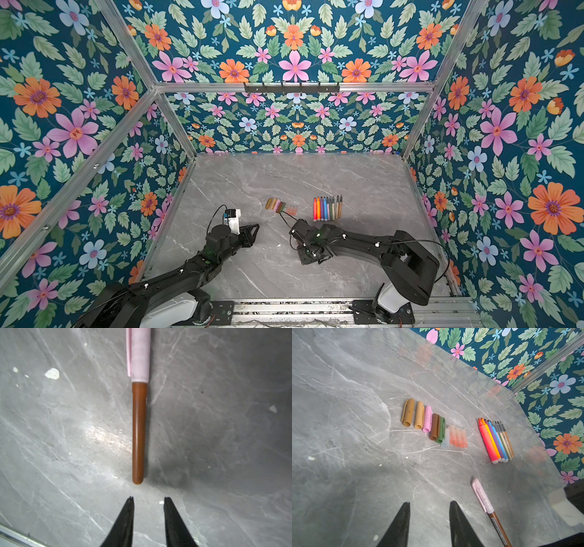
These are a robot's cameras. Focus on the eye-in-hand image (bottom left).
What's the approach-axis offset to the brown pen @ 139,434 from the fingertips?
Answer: Roughly 2.5 cm
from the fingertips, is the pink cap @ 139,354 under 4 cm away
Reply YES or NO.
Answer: NO
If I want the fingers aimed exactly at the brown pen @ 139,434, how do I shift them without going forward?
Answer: Left by 0.6 cm / up by 4.3 cm
